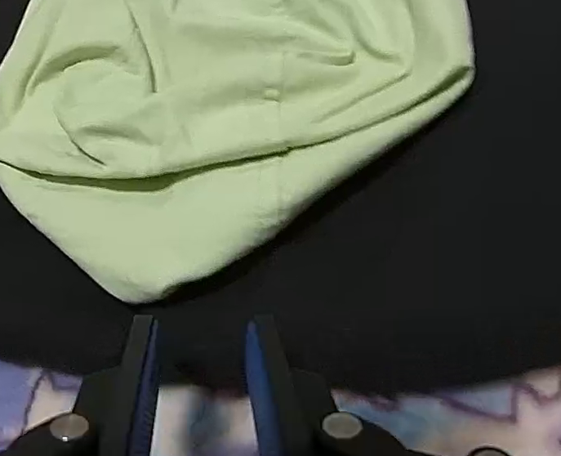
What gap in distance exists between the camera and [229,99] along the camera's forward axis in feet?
0.584

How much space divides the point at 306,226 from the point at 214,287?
3.9 centimetres

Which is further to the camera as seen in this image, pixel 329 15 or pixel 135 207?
pixel 329 15

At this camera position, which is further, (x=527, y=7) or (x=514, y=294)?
(x=527, y=7)

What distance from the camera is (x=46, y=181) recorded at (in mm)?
190

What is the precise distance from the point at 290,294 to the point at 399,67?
0.336 feet

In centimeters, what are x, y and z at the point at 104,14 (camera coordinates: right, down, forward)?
(-8.8, -11.0, 23.0)

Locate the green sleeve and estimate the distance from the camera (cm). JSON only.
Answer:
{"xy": [224, 79], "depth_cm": 18.1}

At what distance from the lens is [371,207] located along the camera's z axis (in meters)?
0.178

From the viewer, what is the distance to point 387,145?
17.0 cm

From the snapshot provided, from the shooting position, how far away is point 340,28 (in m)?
0.211

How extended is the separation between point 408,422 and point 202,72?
6.55 inches

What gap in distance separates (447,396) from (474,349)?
18 mm

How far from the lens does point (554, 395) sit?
13.9 centimetres

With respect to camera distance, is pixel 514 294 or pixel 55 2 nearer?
pixel 514 294

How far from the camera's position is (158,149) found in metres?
0.175

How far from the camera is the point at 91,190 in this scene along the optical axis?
7.19 inches

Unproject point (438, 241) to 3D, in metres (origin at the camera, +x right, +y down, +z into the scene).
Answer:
(0.054, 0.005, 0.165)
